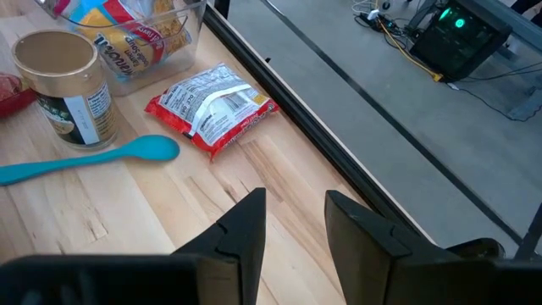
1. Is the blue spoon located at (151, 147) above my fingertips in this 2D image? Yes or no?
yes
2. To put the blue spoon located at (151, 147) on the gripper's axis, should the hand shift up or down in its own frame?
down
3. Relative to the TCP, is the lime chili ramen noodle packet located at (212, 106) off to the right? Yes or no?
no
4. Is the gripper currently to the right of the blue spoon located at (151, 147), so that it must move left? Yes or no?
yes
